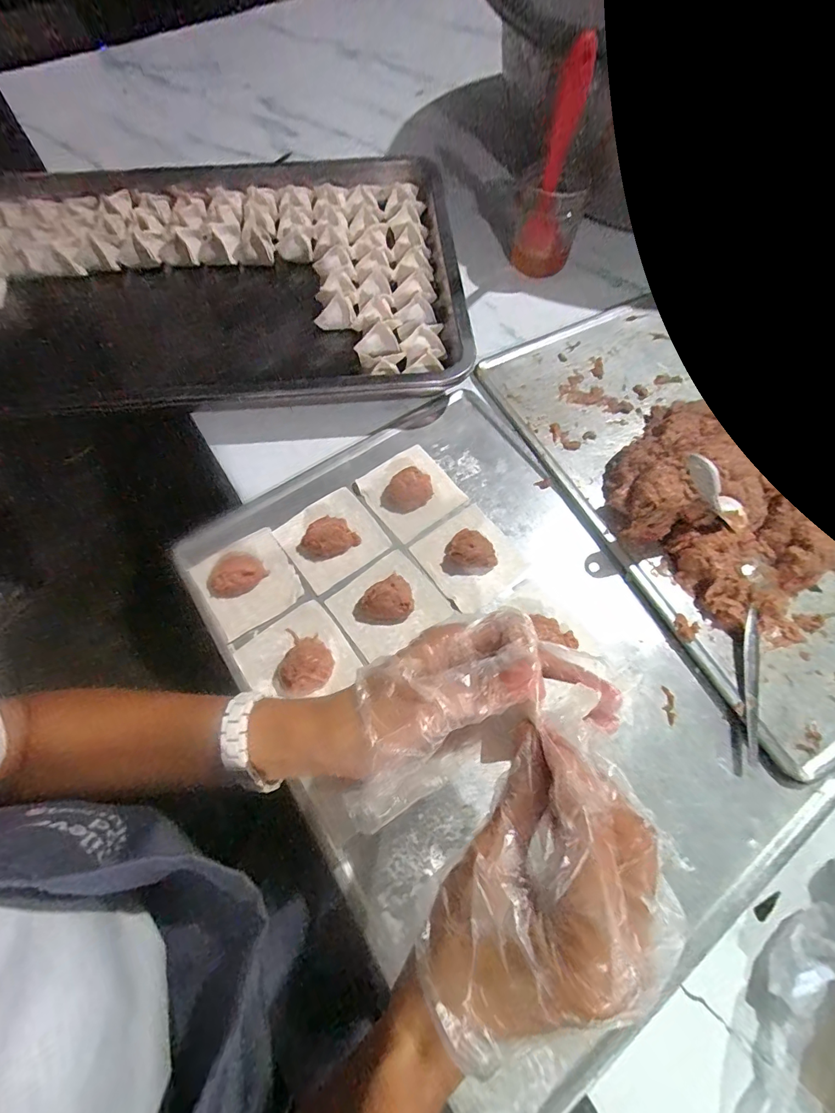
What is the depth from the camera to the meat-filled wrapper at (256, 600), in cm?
35.6
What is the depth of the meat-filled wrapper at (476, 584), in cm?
36.4
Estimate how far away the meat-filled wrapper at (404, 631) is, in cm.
34.3
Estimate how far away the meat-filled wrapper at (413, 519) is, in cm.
39.3
